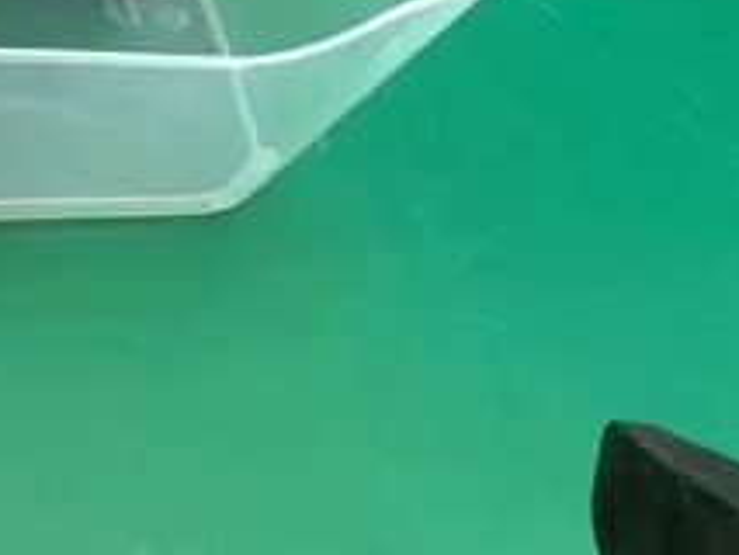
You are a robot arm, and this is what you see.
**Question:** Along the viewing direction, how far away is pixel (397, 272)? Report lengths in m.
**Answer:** 0.265 m

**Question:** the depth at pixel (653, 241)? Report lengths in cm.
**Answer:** 31.9 cm

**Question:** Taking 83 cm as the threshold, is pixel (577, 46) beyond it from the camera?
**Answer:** no

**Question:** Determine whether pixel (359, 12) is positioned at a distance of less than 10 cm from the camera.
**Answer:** no

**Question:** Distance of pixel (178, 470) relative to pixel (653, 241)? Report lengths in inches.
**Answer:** 6.3 in

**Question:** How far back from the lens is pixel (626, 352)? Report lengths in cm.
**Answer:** 29.3 cm

